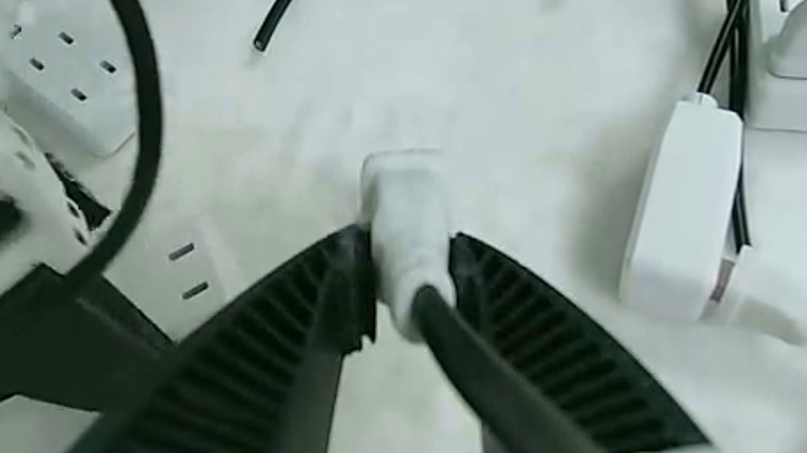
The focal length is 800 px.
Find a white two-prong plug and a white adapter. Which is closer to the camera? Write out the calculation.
White two-prong plug: at (399, 187), depth ≈ 13.8 cm
White adapter: at (683, 205), depth ≈ 19.8 cm
Depths: 13.8 < 19.8
Closer to the camera: white two-prong plug
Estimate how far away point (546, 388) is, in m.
0.09
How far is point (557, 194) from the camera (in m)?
0.23
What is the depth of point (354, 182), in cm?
24.4
